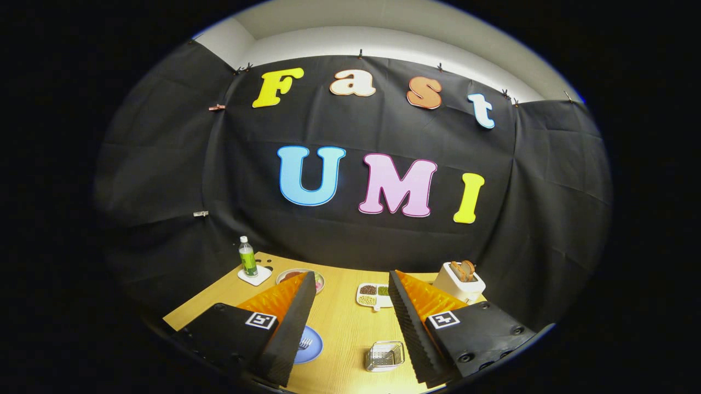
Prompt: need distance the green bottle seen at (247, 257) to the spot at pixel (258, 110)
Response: approximately 875 millimeters

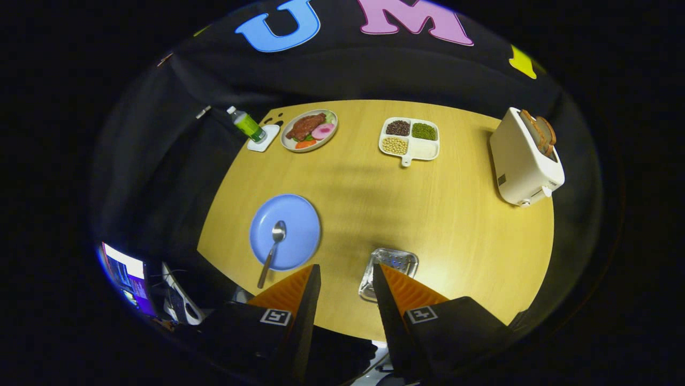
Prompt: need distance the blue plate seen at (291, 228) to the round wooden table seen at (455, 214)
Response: approximately 368 millimeters

